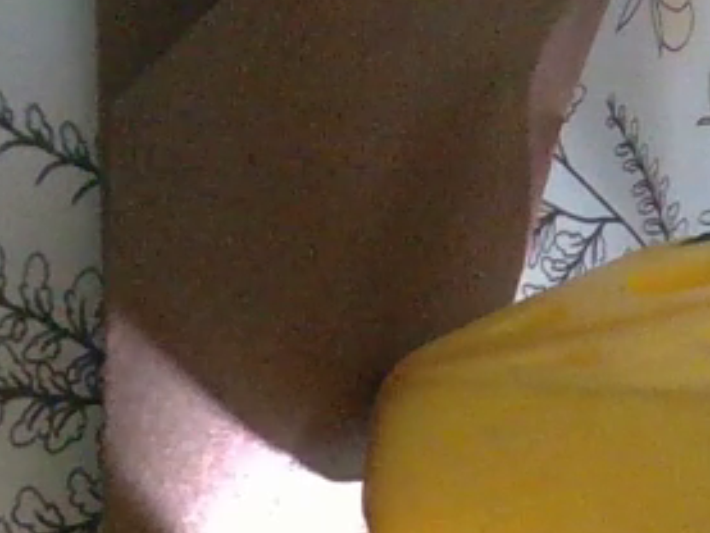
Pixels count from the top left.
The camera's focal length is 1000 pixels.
The scene depth at the paper at (306, 134) is 9 cm.
Comparing point (337, 411) and point (660, 14), the smaller distance from the camera belongs to point (337, 411).
From point (429, 65) to point (660, 14) it is 5 cm.
Of the pair point (29, 372) and point (429, 65), the one farther out is point (429, 65).
From the lens, point (134, 408) is about 8 cm away.
From the look of it, point (321, 165) is 9 cm from the camera.
